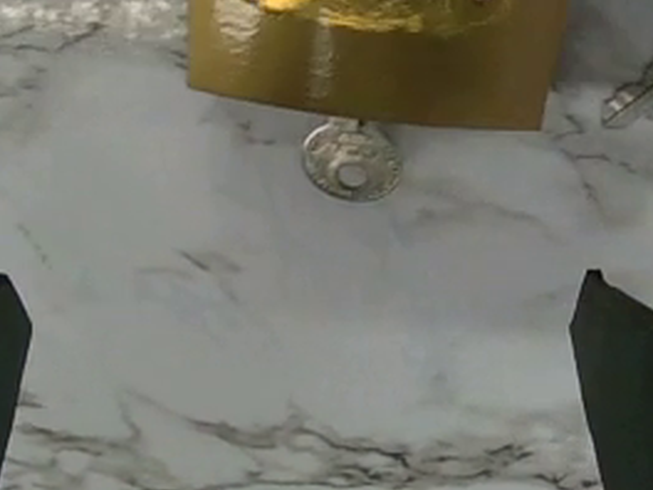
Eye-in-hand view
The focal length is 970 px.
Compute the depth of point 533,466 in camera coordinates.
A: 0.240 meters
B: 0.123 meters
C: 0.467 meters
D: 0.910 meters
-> A
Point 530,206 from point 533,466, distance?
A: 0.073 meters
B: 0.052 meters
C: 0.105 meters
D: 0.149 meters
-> A
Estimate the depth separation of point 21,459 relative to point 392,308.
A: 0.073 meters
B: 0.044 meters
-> B
